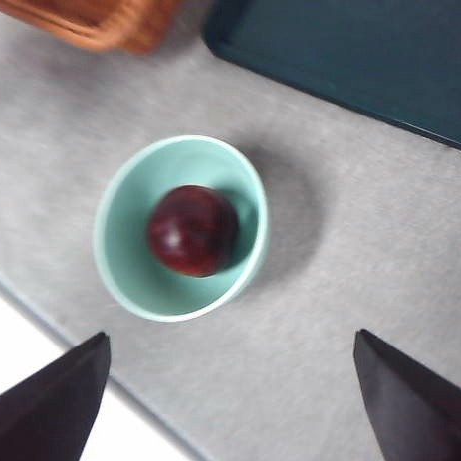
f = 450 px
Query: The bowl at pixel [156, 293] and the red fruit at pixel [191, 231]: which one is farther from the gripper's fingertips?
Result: the bowl
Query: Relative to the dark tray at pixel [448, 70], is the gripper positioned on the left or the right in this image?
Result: left
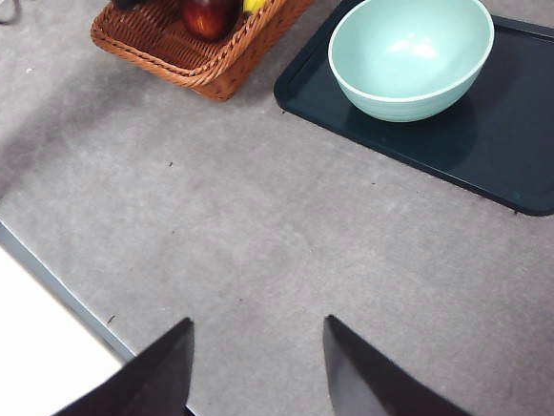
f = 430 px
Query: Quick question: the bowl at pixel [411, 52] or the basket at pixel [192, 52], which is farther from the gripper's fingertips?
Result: the basket
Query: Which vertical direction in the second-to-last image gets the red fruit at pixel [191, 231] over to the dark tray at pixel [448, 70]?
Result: up
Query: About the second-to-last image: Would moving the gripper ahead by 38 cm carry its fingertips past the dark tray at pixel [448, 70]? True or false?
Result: true
